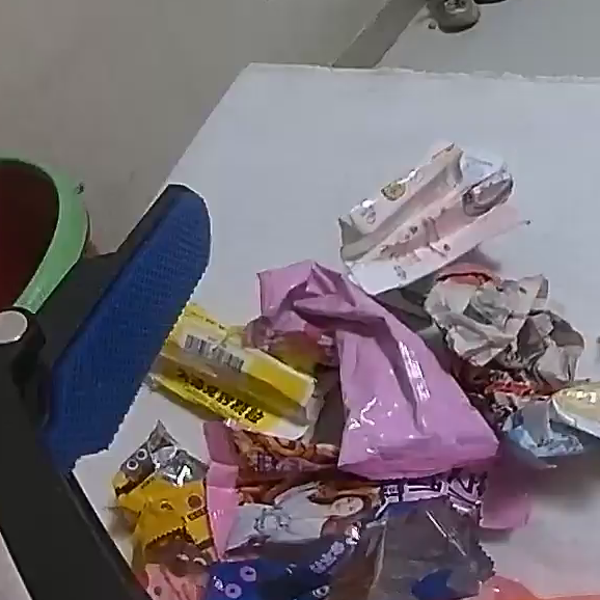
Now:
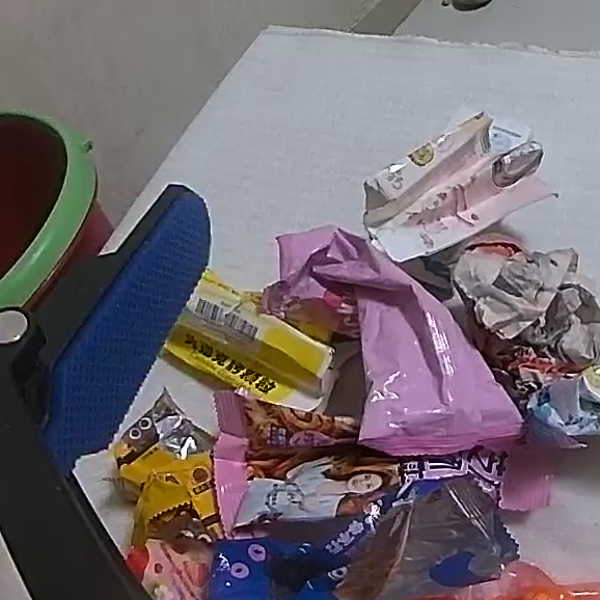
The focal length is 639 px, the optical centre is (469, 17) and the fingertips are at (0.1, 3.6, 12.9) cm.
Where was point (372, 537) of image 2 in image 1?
[352, 557]
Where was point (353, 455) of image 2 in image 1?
[336, 479]
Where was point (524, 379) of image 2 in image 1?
[500, 403]
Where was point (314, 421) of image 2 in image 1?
[297, 449]
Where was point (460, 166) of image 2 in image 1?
[432, 198]
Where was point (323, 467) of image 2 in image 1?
[309, 492]
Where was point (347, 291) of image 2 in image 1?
[326, 323]
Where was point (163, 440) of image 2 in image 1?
[159, 470]
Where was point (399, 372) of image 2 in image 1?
[375, 400]
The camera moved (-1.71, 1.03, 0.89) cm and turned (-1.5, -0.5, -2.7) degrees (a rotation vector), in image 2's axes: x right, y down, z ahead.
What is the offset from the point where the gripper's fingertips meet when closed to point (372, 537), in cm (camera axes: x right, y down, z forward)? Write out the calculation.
In image 1: (352, 557)
Lens distortion: too large to triangulate
Estimated depth ~ 16.8 cm
Right of the camera ~ -3.4 cm
Down from the camera ~ 18.4 cm
From the fingertips = (right, down, depth) - fingertips = (-3.4, 18.4, 16.8) - (0.1, 3.6, 12.9) = (-3.5, 14.8, 3.9) cm
Would the fingertips close on that exact spot? no
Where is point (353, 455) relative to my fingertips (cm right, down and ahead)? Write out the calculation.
In image 1: (336, 479)
Lens distortion: too large to triangulate
Estimated depth ~ 22.3 cm
Right of the camera ~ -4.9 cm
Down from the camera ~ 18.7 cm
From the fingertips = (right, down, depth) - fingertips = (-4.9, 18.7, 22.3) - (0.1, 3.6, 12.9) = (-5.0, 15.1, 9.4) cm
Would the fingertips close on that exact spot? no
